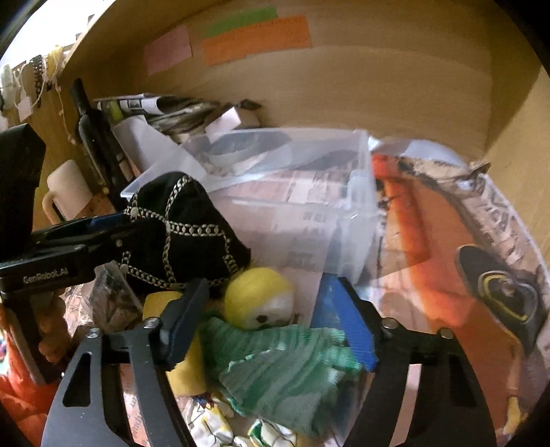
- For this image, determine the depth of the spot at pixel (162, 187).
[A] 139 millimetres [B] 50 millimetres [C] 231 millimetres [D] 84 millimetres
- A
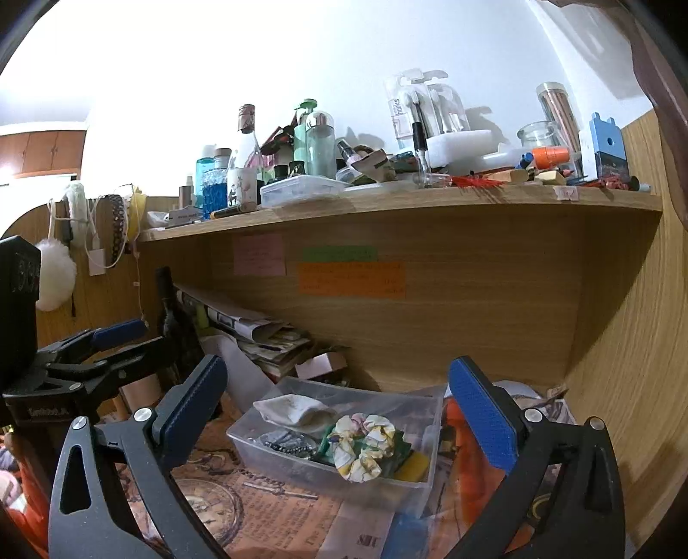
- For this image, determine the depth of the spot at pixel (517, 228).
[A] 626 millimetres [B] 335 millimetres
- B
